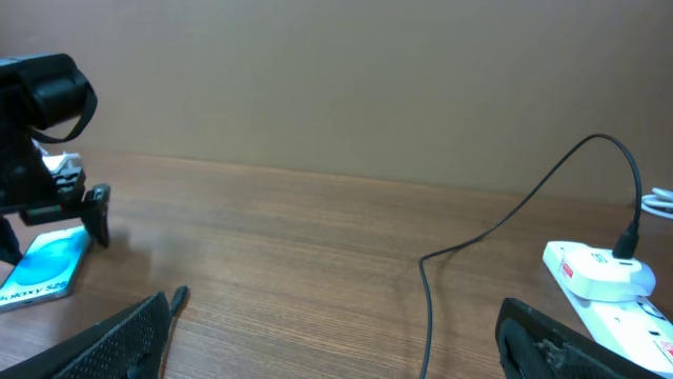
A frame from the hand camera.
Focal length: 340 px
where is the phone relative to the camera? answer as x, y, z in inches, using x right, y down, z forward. (-12.7, 4.0, 14.7)
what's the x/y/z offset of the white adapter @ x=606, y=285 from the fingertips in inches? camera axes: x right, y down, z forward (9.7, 2.1, 8.3)
